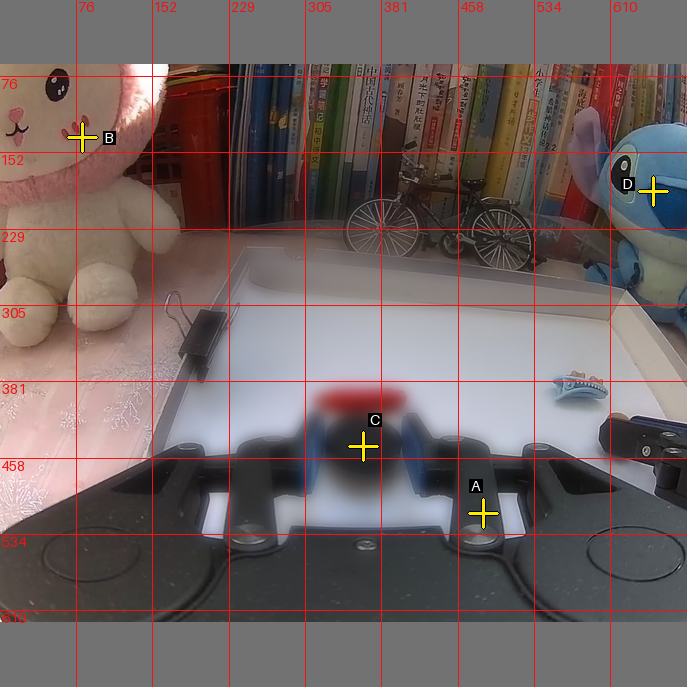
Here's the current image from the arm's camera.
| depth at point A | 2.6 in |
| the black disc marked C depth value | 6.4 in |
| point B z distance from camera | 6.3 in |
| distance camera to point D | 8.4 in |
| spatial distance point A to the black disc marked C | 3.9 in |
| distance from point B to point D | 15.6 in |
